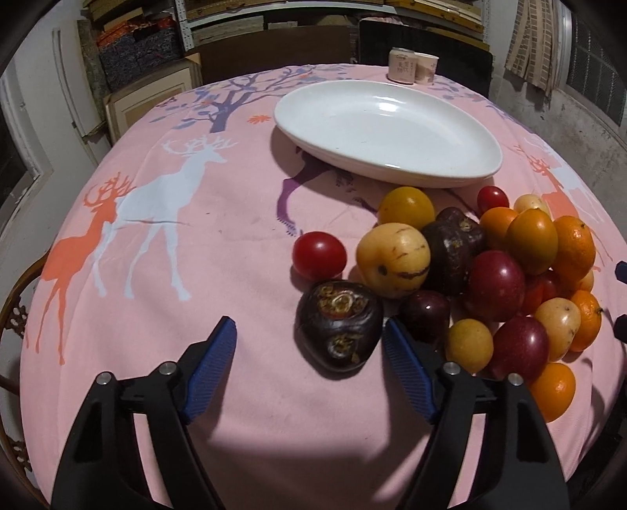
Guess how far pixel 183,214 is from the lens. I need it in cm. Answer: Looks like 17.8 cm.
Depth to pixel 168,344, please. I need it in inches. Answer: The camera is 4.6 in from pixel 168,344.
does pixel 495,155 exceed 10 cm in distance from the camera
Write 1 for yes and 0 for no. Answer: 1
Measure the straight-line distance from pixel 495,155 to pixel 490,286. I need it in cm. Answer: About 17.8 cm apart.
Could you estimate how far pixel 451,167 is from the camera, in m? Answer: 0.196 m, roughly.
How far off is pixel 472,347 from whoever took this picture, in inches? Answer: It's about 3.5 in away.
